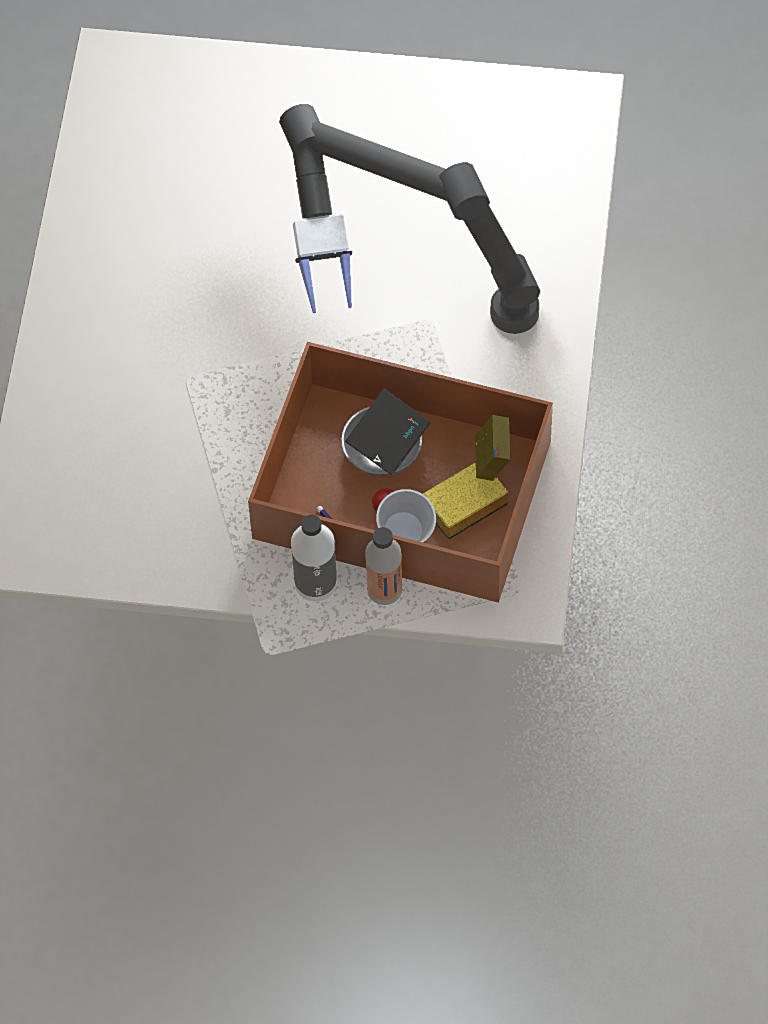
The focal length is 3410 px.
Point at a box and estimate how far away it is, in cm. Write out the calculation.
Position in the image: (492, 447)
Endpoints: (492, 415), (492, 480)
Size in the image = 480 - 415 = 65 px
Physical size: about 10.3 cm
Depth = focal length * physical size / size in the image = 3410 * 10.3 / 65 = 540.4 cm
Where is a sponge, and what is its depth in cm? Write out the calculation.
Position in the image: (465, 500)
Endpoints: (436, 516), (497, 480)
Size in the image = sqrt((497 - 436)^2 + (516 - 480)^2) = 71 px
Physical size: about 11.4 cm
Depth = focal length * physical size / size in the image = 3410 * 11.4 / 71 = 547.5 cm
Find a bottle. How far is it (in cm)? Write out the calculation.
Position in the image: (314, 560)
Endpoints: (292, 559), (334, 556)
Size in the image = sqrt((334 - 292)^2 + (559 - 556)^2) = 42 px
Physical size: about 6.4 cm
Depth = focal length * physical size / size in the image = 3410 * 6.4 / 42 = 519.6 cm
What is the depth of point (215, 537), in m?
5.322
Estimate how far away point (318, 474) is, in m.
5.369
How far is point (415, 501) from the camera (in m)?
5.268
